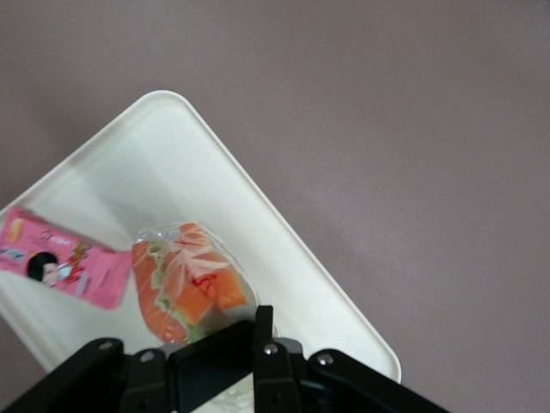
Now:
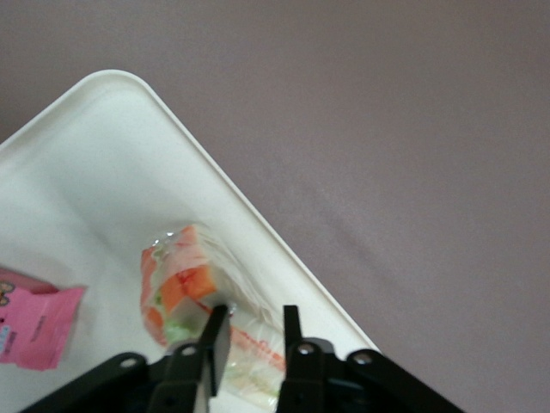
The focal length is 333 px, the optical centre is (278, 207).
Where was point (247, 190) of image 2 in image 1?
[261, 183]
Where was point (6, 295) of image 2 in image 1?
[86, 251]
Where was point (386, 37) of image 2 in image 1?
[375, 63]
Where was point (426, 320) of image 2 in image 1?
[403, 293]
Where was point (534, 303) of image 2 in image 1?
[498, 284]
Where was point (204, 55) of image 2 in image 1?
[231, 79]
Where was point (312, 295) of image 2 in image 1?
[309, 267]
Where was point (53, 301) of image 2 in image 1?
[115, 258]
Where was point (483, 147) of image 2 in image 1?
[455, 153]
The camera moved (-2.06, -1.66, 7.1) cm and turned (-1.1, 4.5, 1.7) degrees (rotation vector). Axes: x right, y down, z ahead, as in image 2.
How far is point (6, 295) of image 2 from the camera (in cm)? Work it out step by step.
In image 1: (86, 251)
Lens distortion: small
Corrected for the turn = (86, 251) rotated by (1.1, -4.5, -1.7) degrees = (51, 253)
Shift in x = 51 - 6 = 45 px
Pixels from centre = 51 - 278 = -227 px
Depth = (focal length · move right - pixels from centre · move ahead) / shift = (333 · (-2.06) - (-227) · 7.1) / 45 = (-685.98 - (-1611.7)) / 45 = 925.72 / 45 = 20.6 cm
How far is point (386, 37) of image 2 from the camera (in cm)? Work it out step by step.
In image 1: (375, 63)
Lens distortion: small
Corrected for the turn = (375, 63) rotated by (1.1, -4.5, -1.7) degrees = (344, 56)
Shift in x = 344 - 386 = -42 px
Pixels from centre = 344 - 278 = 66 px
Depth = (focal length · move right - pixels from centre · move ahead) / shift = (333 · (-2.06) - 66 · 7.1) / (-42) = (-685.98 - 468.6) / (-42) = -1154.58 / (-42) = 27.5 cm
